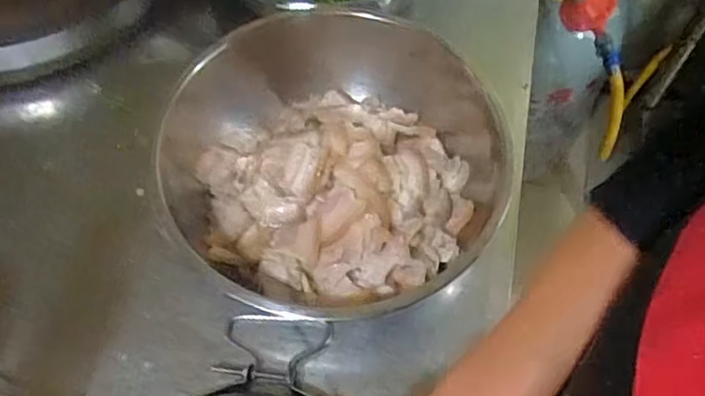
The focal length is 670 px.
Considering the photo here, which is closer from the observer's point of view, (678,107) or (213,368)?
(213,368)

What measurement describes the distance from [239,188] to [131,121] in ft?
0.540

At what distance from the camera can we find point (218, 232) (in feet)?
1.907

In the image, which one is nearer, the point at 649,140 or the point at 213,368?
the point at 213,368

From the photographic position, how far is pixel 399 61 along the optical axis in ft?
2.089

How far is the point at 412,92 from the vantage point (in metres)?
0.670

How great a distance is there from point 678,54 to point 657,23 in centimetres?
12.2

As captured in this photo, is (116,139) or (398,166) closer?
(398,166)

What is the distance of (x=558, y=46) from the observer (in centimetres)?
109.0

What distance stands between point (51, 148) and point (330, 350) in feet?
1.159

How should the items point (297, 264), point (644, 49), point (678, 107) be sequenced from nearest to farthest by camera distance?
1. point (297, 264)
2. point (644, 49)
3. point (678, 107)

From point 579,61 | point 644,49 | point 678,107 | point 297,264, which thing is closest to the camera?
point 297,264

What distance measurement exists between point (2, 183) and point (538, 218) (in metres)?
1.114

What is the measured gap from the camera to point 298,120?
624 millimetres

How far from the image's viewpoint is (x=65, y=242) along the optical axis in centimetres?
60.8

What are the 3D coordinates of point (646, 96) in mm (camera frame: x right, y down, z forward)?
(638, -221, 1449)

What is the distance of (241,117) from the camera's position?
0.635 meters

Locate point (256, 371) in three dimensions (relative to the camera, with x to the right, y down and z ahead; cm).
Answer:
(-7.8, 14.1, 54.3)

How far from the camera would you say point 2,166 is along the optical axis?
667mm

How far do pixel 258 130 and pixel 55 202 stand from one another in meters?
0.205

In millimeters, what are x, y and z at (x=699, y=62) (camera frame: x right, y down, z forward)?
(718, -281, 1382)

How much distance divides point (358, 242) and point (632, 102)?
1.134 meters

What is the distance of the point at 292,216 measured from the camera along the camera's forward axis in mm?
557
